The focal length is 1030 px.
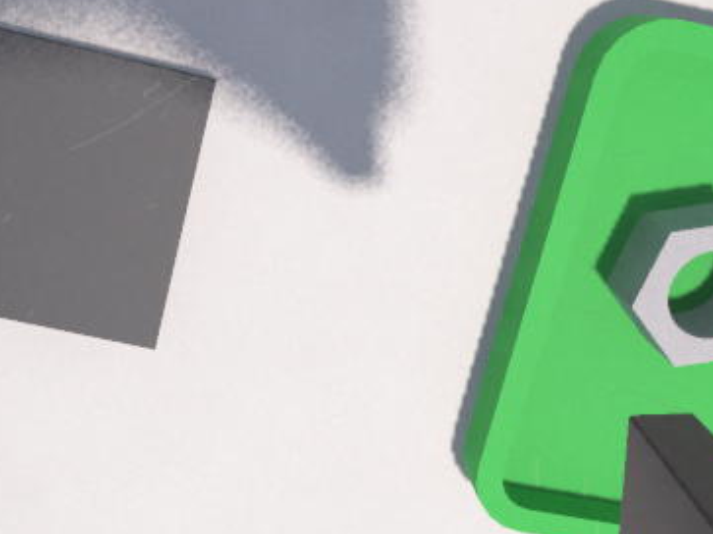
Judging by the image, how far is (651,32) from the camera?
179 mm

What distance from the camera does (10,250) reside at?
18.4cm

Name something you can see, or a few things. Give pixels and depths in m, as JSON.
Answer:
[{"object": "tray", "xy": [678, 160], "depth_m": 0.196}, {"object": "tile", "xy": [42, 179], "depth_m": 0.181}]

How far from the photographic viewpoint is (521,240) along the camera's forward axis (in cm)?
20.0

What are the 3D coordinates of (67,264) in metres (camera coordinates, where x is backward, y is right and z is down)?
(-0.186, -0.053, -0.001)

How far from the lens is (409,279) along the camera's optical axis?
200mm

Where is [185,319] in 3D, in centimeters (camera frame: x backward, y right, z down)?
(-19.6, -3.3, 1.0)

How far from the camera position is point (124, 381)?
0.199 metres

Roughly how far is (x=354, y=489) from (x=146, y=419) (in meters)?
0.045

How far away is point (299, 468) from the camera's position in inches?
8.22

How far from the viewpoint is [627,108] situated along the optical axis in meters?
0.192

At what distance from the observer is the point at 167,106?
0.590ft
